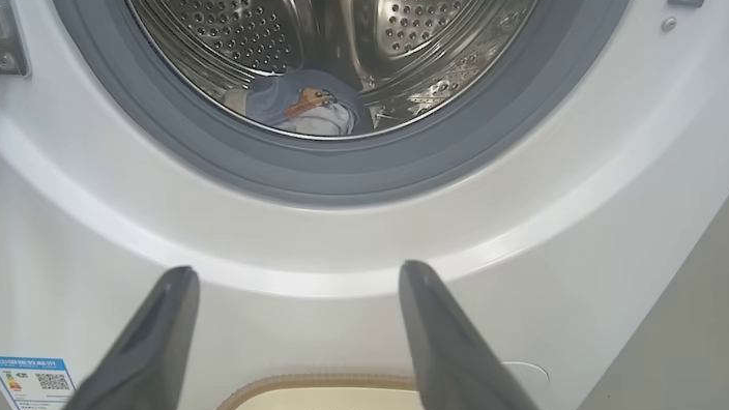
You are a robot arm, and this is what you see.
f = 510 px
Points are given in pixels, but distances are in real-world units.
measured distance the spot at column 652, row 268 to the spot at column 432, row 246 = 17.9 cm.
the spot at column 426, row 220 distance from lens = 38.9 cm.
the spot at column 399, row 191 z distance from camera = 37.0 cm.
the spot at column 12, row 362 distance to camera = 41.3 cm.
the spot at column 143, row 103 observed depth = 29.6 cm.
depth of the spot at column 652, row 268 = 43.0 cm.
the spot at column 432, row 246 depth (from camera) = 40.3 cm.
